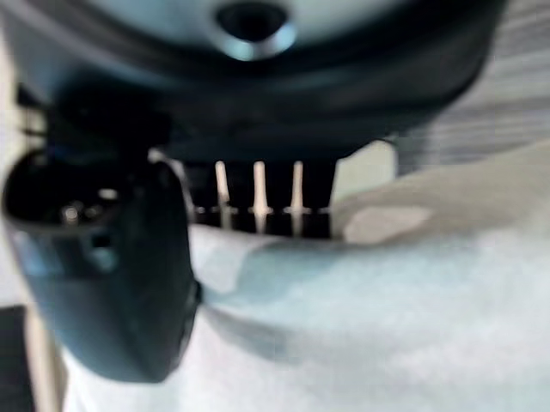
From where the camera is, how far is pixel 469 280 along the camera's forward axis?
0.121 meters

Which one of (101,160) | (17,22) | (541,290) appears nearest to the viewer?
(17,22)

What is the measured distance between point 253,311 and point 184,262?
54 millimetres

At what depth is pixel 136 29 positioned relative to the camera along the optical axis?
0.135 feet

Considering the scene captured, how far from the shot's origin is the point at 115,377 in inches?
3.71

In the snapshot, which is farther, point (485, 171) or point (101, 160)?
point (485, 171)

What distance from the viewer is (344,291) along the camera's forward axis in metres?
0.126

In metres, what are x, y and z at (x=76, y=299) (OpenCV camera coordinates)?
(-0.051, 0.022, 0.066)

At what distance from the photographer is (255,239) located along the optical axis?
0.126 metres

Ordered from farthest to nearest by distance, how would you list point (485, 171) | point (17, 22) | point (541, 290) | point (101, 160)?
point (485, 171) → point (541, 290) → point (101, 160) → point (17, 22)

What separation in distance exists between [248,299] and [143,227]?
0.243 ft

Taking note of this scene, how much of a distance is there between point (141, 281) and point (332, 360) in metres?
0.106

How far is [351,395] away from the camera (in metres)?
0.131

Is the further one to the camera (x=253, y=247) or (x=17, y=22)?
(x=253, y=247)

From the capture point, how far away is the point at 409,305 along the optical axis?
0.124 metres

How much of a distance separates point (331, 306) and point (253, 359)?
5.2 centimetres

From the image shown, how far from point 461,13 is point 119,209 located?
0.077m

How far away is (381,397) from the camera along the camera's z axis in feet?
0.422

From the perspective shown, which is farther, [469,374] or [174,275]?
[469,374]

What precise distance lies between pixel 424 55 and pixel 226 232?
0.097m

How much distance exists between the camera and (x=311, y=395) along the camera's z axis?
13.4cm

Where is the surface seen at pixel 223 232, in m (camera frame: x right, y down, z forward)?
(-0.024, 0.008, 0.122)

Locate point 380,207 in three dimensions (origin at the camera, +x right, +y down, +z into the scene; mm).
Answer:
(62, -4, 152)
